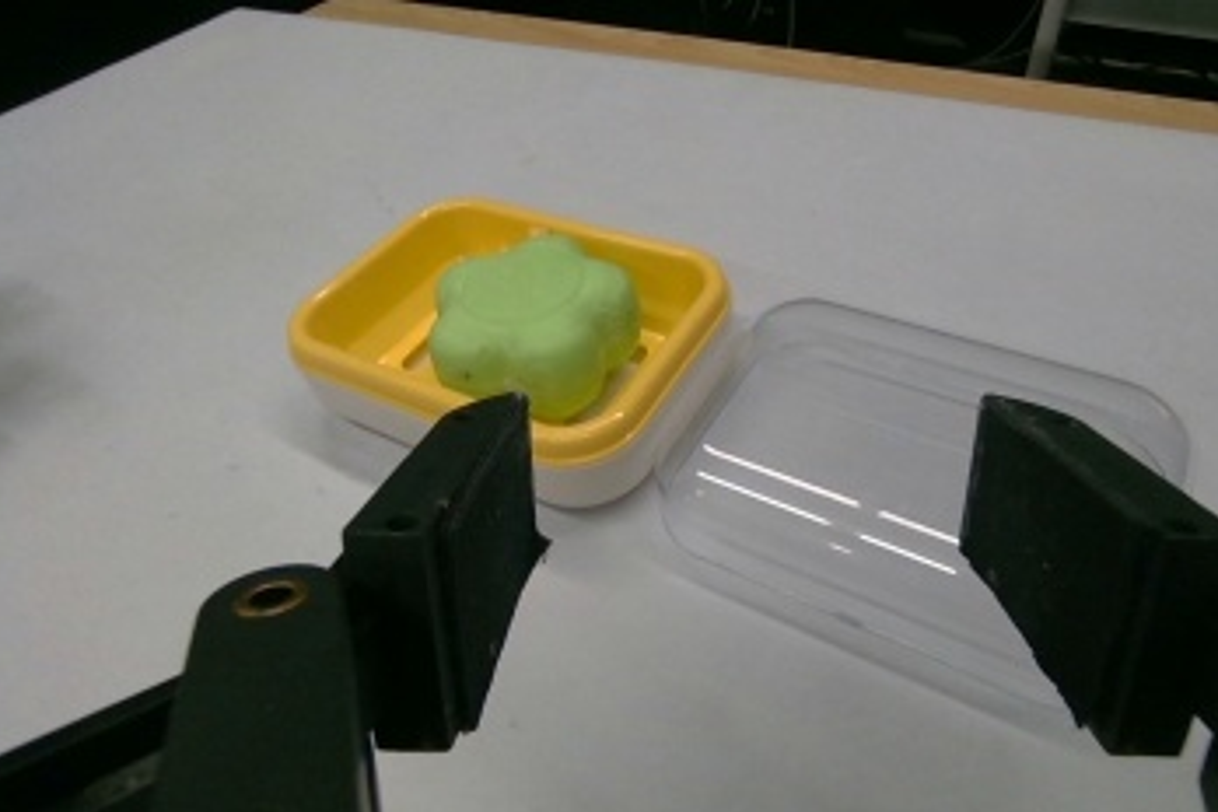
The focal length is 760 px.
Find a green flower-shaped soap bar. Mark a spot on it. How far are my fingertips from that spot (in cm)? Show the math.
Where the fingertips would meet: pixel (744, 463), depth ≈ 11.2 cm
Green flower-shaped soap bar: pixel (533, 334), depth ≈ 21.5 cm
Forward = object depth - fingertip depth = 21.5 - 11.2 = 10.3 cm
Right of the fingertips ≈ -5.1 cm
Down from the fingertips ≈ -3.1 cm
Straight-line distance = sqrt(forward^2 + right^2 + down^2) = sqrt(10.3^2 + (-5.1)^2 + (-3.1)^2) = 11.9 cm
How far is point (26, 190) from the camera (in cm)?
39.9
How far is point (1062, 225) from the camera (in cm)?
30.2
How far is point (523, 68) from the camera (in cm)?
44.5
